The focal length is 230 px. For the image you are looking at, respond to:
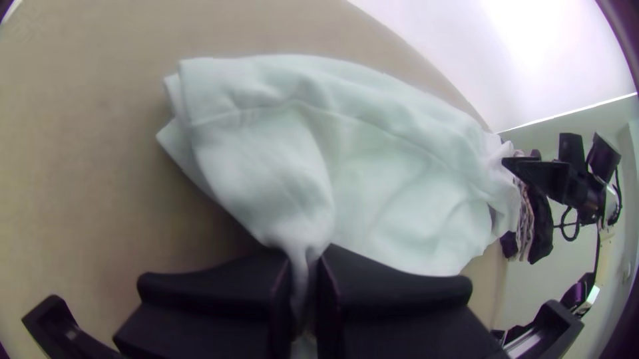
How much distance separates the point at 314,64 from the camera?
0.15 metres

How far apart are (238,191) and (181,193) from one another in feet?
0.10

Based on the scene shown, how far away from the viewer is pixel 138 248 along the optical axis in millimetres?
83

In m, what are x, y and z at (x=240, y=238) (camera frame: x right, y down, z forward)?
(-0.032, 0.027, 0.110)

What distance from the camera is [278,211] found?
99 mm

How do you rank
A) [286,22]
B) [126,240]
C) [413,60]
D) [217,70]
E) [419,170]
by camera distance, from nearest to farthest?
1. [126,240]
2. [217,70]
3. [286,22]
4. [419,170]
5. [413,60]

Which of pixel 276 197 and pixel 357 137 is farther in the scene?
pixel 357 137

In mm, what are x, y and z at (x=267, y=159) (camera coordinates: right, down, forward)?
(-17, -12, 107)

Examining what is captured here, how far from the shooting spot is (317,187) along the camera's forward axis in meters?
0.11

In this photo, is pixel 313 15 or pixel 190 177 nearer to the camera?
pixel 190 177

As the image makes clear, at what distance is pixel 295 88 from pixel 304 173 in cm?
5.7

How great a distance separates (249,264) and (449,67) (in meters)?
0.64

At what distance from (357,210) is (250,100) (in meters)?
0.10

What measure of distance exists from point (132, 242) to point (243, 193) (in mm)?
59

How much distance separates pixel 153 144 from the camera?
94 millimetres

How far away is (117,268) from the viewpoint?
75mm

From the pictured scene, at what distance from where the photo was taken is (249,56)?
130mm

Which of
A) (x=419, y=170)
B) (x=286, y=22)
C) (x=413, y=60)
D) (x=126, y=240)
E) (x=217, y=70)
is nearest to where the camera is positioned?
(x=126, y=240)

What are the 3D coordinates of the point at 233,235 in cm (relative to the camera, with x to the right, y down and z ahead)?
(-3.5, 2.6, 10.9)

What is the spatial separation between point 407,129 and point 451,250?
0.15 m

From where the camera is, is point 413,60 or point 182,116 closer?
point 182,116

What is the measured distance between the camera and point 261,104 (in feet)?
0.38

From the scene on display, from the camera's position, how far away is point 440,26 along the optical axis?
1.071 feet
